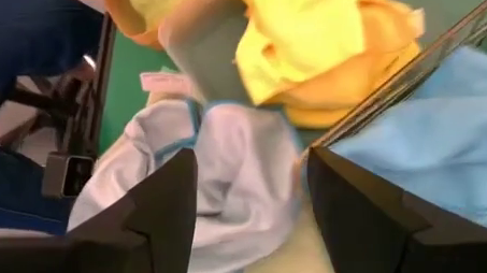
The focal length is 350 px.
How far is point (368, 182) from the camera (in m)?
0.079
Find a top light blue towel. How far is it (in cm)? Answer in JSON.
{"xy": [462, 144], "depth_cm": 22.3}
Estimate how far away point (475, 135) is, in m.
0.220
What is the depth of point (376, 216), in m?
0.067
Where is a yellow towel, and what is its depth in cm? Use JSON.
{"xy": [327, 42], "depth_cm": 26.7}
